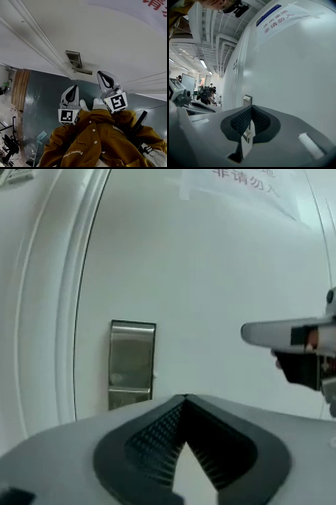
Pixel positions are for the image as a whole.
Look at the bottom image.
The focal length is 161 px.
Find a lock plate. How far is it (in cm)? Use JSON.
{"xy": [131, 364], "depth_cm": 22.9}
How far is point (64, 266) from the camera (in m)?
0.212
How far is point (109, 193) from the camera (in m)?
0.234
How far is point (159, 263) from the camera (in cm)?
24.7
